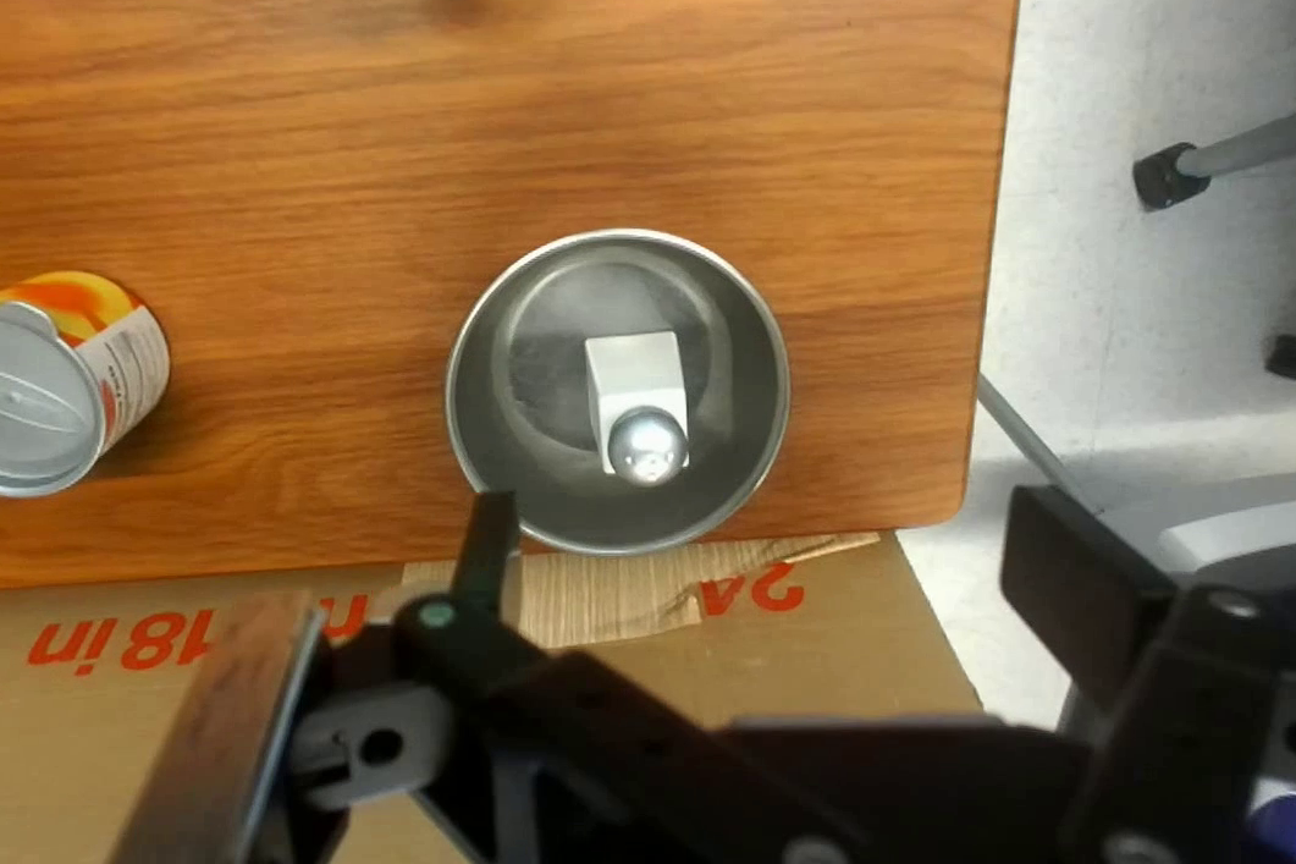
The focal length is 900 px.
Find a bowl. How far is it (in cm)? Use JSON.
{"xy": [743, 388], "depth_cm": 33.4}
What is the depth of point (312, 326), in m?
0.34
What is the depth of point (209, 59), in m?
0.31
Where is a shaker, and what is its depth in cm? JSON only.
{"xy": [635, 373], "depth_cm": 31.7}
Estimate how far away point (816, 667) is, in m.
0.35
